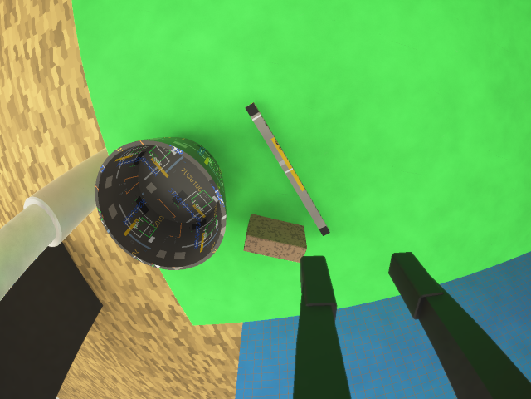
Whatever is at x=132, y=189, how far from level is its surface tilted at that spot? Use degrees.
76
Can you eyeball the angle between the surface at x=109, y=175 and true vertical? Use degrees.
10
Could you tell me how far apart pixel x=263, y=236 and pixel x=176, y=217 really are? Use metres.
0.12
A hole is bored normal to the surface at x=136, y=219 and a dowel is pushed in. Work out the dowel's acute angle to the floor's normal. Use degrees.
77
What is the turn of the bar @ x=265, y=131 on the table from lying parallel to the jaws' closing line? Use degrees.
61
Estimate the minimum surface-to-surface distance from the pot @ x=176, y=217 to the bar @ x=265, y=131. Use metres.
0.06
